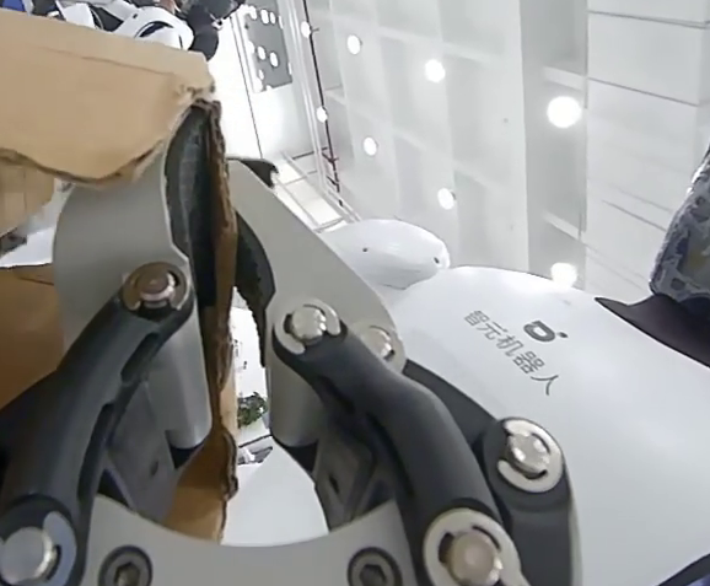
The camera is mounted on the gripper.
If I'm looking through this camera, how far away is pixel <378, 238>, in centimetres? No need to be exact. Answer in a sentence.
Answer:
Pixel <378, 238> lies at roughly 61 centimetres from the camera.
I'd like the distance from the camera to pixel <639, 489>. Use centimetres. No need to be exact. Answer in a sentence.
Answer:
From the viewpoint of this photo, pixel <639, 489> is 34 centimetres away.
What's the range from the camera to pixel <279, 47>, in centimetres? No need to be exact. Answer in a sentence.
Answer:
The range from the camera to pixel <279, 47> is 731 centimetres.
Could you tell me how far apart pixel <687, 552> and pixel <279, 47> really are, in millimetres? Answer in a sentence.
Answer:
Pixel <279, 47> lies at a distance from pixel <687, 552> of about 7803 millimetres.
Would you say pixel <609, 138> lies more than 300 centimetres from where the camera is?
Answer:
Yes.
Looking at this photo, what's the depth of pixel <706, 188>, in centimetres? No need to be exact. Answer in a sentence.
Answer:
The camera sees pixel <706, 188> at a depth of 50 centimetres.
